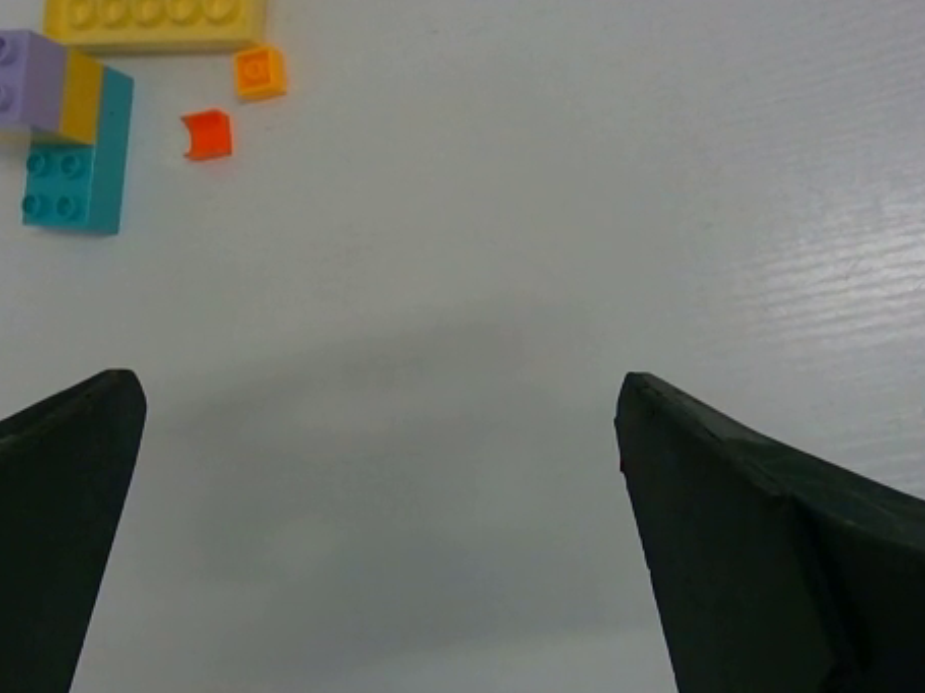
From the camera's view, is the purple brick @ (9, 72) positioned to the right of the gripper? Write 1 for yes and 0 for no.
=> 0
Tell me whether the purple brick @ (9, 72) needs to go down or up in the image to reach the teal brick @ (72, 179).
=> Down.
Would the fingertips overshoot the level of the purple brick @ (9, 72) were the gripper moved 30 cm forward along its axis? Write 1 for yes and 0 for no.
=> 1
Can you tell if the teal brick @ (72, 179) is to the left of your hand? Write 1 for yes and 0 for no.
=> 1
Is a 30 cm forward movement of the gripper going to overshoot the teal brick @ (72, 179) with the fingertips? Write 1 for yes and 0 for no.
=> 1
